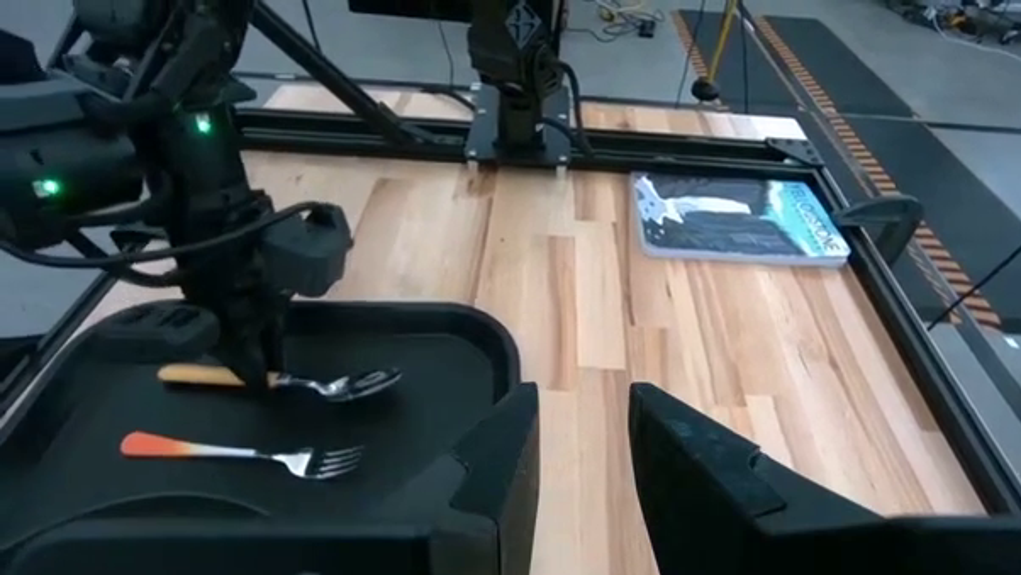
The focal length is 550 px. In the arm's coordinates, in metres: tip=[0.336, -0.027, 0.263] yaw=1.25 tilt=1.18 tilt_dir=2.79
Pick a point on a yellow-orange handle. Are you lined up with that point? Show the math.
Yellow-orange handle: at (224, 375)
Where the gripper would land, going straight down: below the picture
Gap right in the picture ≈ -0.238 m
Gap up in the picture ≈ 0.206 m
Picture right, in the arm's axes = (cos(yaw), sin(yaw)) = (cos(1.25), sin(1.25)) = (0.315, 0.949)
Picture up, in the arm's axes = (-sin(yaw), cos(yaw)) = (-0.949, 0.315)
Move = gap right × picture right + gap up × picture up = -0.238 × (0.315, 0.949) + 0.206 × (-0.949, 0.315) = (-0.270, -0.161) m
New position = tip + move = (0.336, -0.027) + (-0.270, -0.161) = (0.066, -0.188) m
Distance to move = √((-0.270)² + (-0.161)²) = 0.314 m
Lined up (within 0.02 m)? 0.314 ≥ 0.02, so no
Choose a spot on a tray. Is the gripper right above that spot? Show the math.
Tray: at (435, 421)
Where the gripper would land, going straight down: below the picture
Gap right in the picture ≈ -0.073 m
Gap up in the picture ≈ 0.177 m
Picture right, in the arm's axes = (cos(yaw), sin(yaw)) = (cos(1.25), sin(1.25)) = (0.315, 0.949)
Picture up, in the arm's axes = (-sin(yaw), cos(yaw)) = (-0.949, 0.315)
Move = gap right × picture right + gap up × picture up = -0.073 × (0.315, 0.949) + 0.177 × (-0.949, 0.315) = (-0.191, -0.014) m
New position = tip + move = (0.336, -0.027) + (-0.191, -0.014) = (0.145, -0.041) m
Distance to move = √((-0.191)² + (-0.014)²) = 0.192 m
Lined up (within 0.02 m)? 0.192 ≥ 0.02, so no
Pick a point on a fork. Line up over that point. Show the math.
Fork: at (311, 465)
Where the gripper would land, going straight down: below the picture
Gap right in the picture ≈ -0.151 m
Gap up in the picture ≈ 0.135 m
Picture right, in the arm's axes = (cos(yaw), sin(yaw)) = (cos(1.25), sin(1.25)) = (0.315, 0.949)
Picture up, in the arm's axes = (-sin(yaw), cos(yaw)) = (-0.949, 0.315)
Move = gap right × picture right + gap up × picture up = -0.151 × (0.315, 0.949) + 0.135 × (-0.949, 0.315) = (-0.176, -0.101) m
New position = tip + move = (0.336, -0.027) + (-0.176, -0.101) = (0.160, -0.128) m
Distance to move = √((-0.176)² + (-0.101)²) = 0.203 m
Lined up already (within 0.02 m)? 0.203 ≥ 0.02, so no
